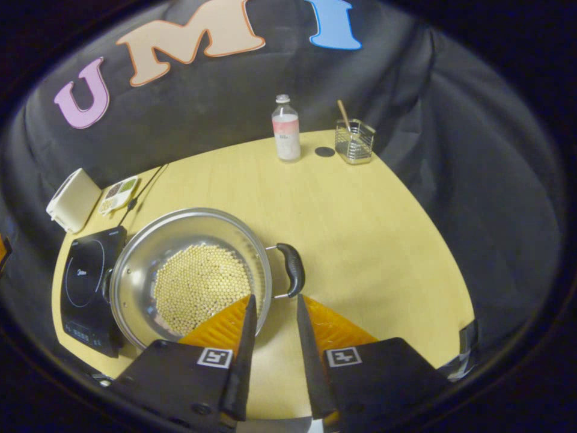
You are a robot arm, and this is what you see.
The camera's distance to the steel pot at [143, 282] comes out to 271 millimeters.
As far as I can tell, the spot at pixel [311, 218] is 370 millimeters from the camera.
Of the spot at pixel [359, 299] and the yellow table at [372, 240], the shallower in depth is the spot at pixel [359, 299].
The range from the camera to the spot at pixel [277, 264] is 310 millimeters.
The estimated distance from the yellow table at [372, 240] to the steel pot at [143, 282] is 442 millimeters.
From where the picture was taken, the spot at pixel [359, 238] is about 332 millimeters away.
